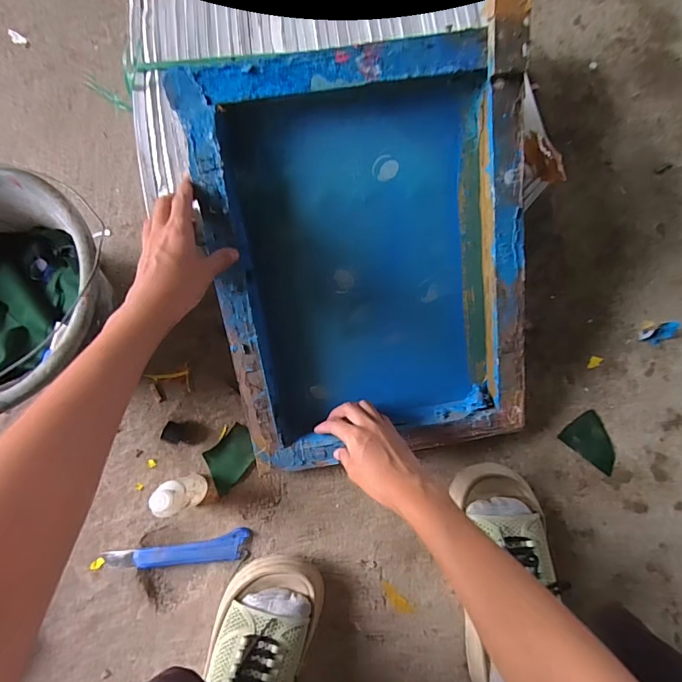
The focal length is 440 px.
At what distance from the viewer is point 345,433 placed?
0.439m

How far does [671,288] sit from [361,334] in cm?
41.1

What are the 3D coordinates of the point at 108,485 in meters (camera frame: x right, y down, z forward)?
(-0.280, 0.173, 0.528)

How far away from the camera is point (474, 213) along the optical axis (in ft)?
1.485

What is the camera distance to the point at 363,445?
42.3cm

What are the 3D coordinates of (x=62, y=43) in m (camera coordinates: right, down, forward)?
(-0.402, -0.430, 0.635)

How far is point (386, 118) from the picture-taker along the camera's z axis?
0.414 m

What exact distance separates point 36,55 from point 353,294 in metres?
0.596

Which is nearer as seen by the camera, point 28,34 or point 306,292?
point 306,292

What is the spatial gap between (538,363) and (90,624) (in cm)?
60.8

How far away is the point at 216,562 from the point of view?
51.0 cm

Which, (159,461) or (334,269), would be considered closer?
(334,269)

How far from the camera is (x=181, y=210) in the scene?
1.219 feet

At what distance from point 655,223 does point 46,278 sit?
750mm

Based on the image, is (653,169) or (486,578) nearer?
(486,578)

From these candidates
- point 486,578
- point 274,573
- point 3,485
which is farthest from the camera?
point 274,573

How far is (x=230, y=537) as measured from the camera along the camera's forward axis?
50.4cm

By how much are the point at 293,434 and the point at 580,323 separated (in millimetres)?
382

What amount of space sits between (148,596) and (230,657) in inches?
5.44

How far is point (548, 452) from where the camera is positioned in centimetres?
53.0

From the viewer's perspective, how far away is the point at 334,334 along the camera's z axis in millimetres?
485

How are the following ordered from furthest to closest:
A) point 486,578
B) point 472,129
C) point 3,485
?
point 472,129 > point 486,578 > point 3,485

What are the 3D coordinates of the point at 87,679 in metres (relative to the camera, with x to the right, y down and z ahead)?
(-0.280, 0.373, 0.485)
